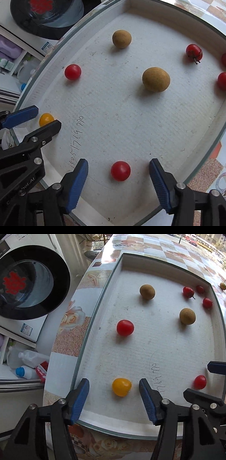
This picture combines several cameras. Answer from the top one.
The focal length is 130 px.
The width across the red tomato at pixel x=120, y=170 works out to 21 mm.
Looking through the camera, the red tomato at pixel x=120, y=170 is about 121 mm away.
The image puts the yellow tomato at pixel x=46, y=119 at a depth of 139 mm.
